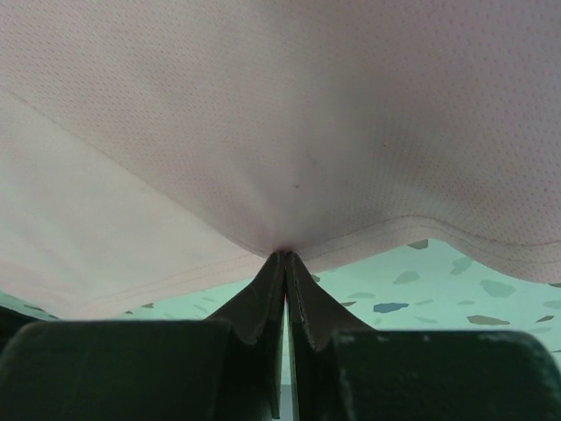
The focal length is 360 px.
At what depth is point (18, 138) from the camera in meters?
0.131

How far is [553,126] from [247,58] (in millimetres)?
73

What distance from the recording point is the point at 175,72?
0.313ft

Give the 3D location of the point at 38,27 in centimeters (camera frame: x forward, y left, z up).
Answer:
(8.9, 5.9, 4.5)

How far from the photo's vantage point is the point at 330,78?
0.296ft

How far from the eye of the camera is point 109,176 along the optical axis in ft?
0.462

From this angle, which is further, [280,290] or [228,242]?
[228,242]

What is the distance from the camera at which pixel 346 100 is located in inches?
3.71

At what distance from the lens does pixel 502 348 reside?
1.25 inches

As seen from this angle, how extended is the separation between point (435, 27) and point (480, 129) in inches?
1.11

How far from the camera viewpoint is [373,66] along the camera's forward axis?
0.276ft

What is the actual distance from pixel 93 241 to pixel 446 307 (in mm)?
186

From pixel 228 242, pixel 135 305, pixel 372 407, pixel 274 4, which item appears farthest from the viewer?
pixel 135 305

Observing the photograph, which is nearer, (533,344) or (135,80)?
(533,344)

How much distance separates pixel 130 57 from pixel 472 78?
8.3 cm

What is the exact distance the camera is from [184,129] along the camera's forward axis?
112 mm

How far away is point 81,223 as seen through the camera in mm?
173

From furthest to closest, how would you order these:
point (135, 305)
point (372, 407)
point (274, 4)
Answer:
1. point (135, 305)
2. point (274, 4)
3. point (372, 407)

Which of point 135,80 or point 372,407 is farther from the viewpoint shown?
point 135,80

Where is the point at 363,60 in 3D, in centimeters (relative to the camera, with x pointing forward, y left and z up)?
(8.4, -1.9, 3.5)

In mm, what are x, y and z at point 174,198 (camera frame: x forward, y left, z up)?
(144, 42, 5)

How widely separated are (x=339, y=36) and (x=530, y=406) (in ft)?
0.250

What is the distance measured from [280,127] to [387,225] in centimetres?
5.4
